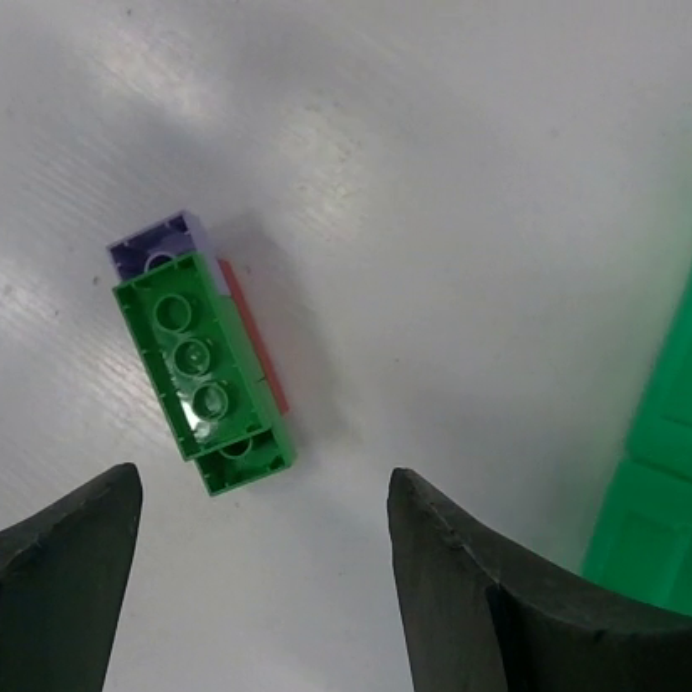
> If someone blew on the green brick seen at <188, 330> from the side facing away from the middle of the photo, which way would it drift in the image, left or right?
right
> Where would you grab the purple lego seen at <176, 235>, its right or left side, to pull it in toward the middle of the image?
right
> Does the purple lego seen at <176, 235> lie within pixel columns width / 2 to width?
no
